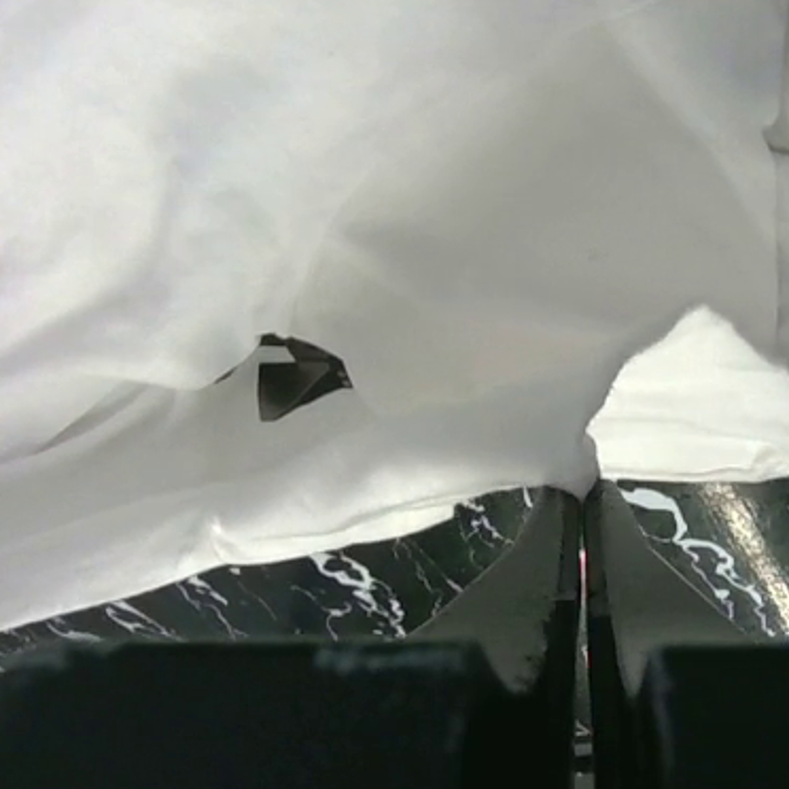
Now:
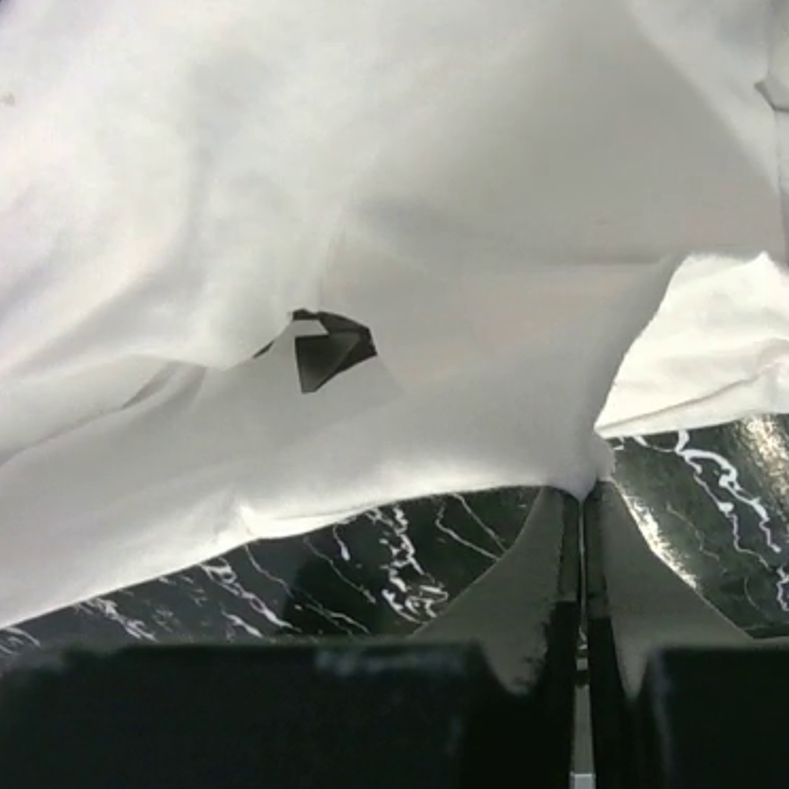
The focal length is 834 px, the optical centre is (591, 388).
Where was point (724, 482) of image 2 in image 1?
[720, 570]
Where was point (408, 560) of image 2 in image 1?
hidden
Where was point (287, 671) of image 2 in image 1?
on the gripper
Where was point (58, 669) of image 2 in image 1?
on the gripper
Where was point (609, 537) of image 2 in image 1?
on the gripper
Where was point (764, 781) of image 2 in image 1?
on the gripper
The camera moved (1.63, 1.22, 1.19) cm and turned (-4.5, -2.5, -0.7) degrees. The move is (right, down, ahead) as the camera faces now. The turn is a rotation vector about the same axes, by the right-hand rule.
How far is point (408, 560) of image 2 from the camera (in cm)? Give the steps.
Match in image 1: hidden, so can't triangulate
Depth by eye ≈ 47.3 cm
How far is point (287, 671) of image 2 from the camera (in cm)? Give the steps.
Match in image 1: it moves with the camera, so can't triangulate
Depth by eye ≈ 3.4 cm
